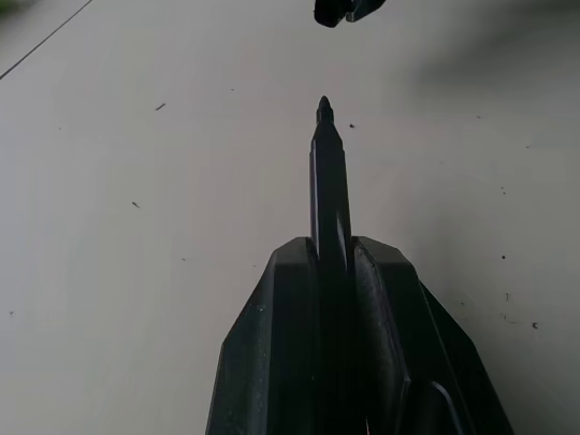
Distance, the marker located at column 329, row 170 to the point at column 422, row 333, in metres?

0.05 m

Guess how far the marker located at column 329, row 170 is from the lens. Use metres.

0.10 m

Depth estimate for the point at column 508, row 278, please. Use metres.

0.11 m

